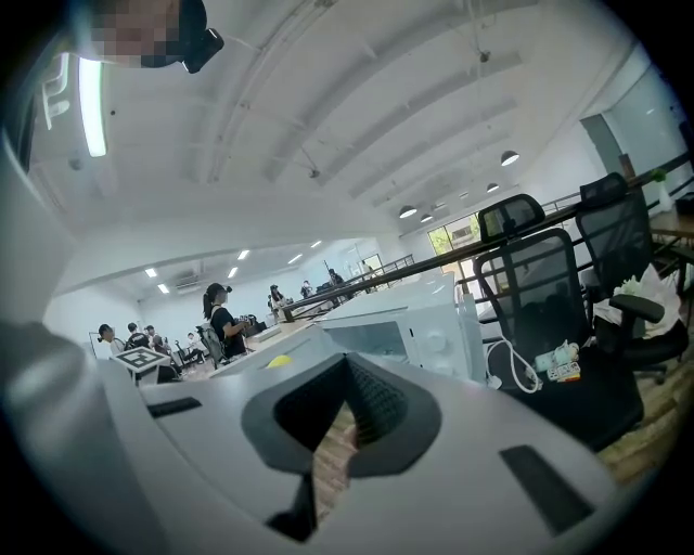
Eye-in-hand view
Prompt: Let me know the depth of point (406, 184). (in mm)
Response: Around 4732mm.

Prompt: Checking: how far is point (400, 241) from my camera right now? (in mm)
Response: Close to 6069mm.

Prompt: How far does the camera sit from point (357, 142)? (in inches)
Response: Looks like 116.3in.

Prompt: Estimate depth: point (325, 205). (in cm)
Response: That's 415.1cm.

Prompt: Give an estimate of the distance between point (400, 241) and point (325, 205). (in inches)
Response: They're about 129.5in apart.

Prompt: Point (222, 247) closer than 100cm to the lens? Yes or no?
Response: no

